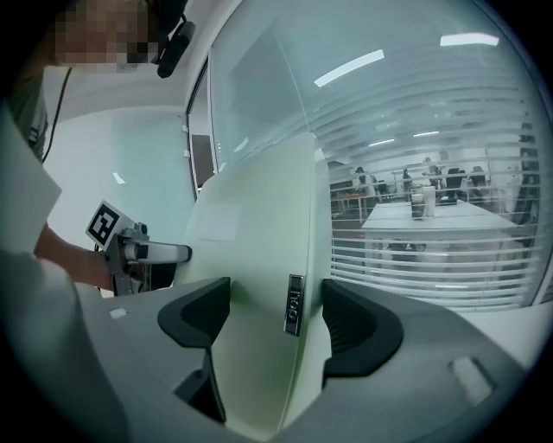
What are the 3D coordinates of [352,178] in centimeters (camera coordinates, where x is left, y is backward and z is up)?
(-14.2, -22.7, 7.3)

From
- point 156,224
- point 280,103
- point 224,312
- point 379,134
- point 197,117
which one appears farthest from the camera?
point 197,117

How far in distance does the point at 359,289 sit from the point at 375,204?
0.21 meters

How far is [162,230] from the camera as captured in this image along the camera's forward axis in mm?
1050

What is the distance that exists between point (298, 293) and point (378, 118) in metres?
0.28

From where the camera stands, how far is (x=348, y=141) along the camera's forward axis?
0.697 feet

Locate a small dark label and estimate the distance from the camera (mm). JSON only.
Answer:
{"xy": [294, 305], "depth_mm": 67}

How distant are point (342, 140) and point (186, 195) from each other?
59.18 inches

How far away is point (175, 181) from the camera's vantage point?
45.07 inches

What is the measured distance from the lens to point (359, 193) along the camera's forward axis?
0.22 meters

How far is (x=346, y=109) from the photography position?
19.3cm

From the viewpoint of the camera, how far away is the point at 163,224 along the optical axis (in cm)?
105.8

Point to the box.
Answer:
(258,252)

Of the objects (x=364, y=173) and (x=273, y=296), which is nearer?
(x=273, y=296)

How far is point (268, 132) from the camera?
358mm

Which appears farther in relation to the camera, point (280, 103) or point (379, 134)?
point (280, 103)

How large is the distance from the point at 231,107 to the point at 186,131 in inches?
48.67

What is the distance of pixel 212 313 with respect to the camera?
2.45 inches

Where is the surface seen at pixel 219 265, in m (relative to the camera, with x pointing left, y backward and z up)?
(0.052, -0.106, -0.043)
